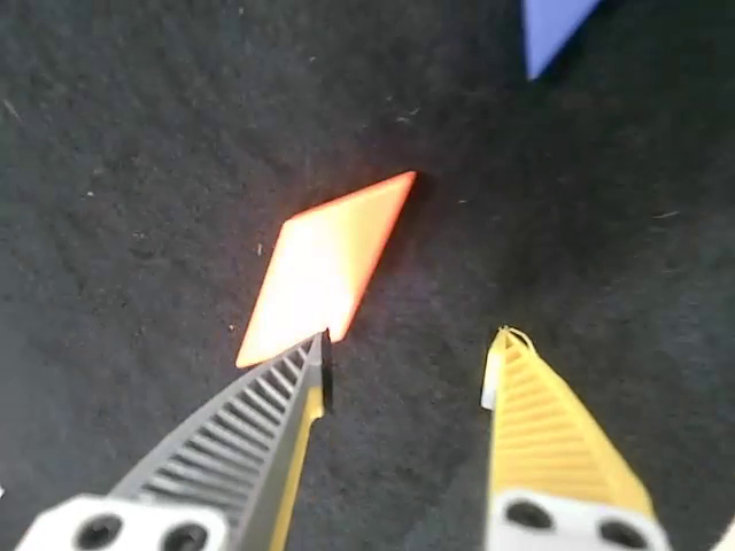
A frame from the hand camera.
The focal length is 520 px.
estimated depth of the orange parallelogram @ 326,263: 14.6 cm.
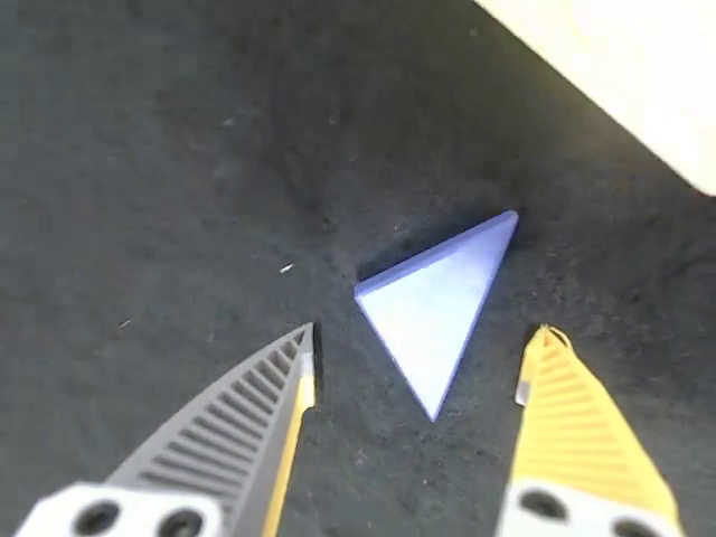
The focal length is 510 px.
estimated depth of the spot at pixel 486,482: 18.1 cm.
